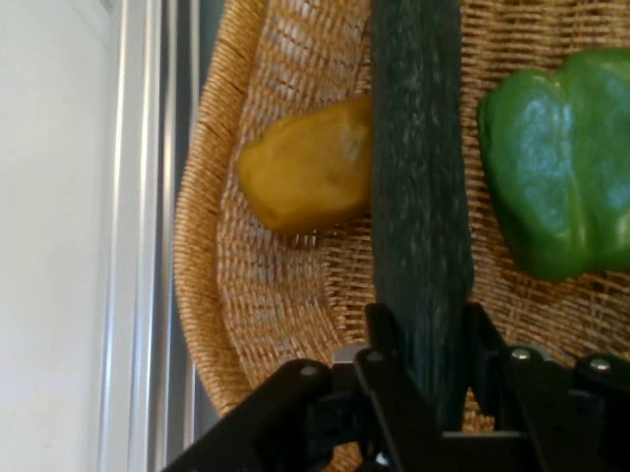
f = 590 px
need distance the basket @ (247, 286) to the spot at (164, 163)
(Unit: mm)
About 200 mm.

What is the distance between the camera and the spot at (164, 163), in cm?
About 47.8 cm.

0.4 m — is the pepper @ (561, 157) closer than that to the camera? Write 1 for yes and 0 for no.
1

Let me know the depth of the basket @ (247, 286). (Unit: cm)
About 31.7 cm.

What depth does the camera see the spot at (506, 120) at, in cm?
About 22.2 cm.

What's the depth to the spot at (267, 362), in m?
About 0.298 m.

